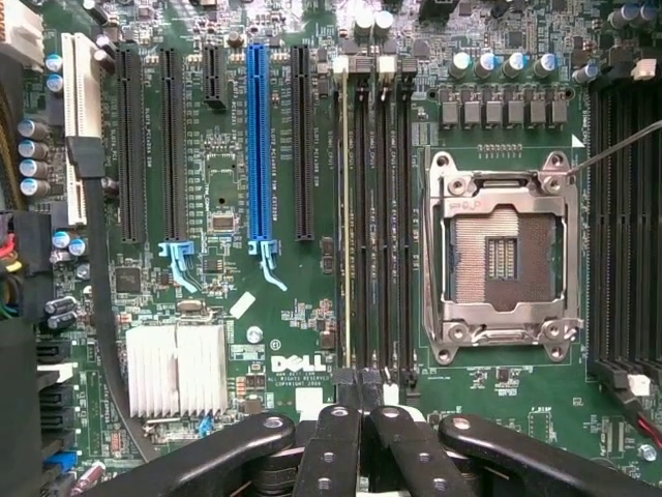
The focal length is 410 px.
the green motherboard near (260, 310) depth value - 197 mm.
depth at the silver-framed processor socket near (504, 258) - 195 mm.
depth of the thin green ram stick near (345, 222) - 192 mm.
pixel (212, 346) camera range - 191 mm.
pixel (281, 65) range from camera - 194 mm.
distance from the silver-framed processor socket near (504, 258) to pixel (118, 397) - 197 mm.
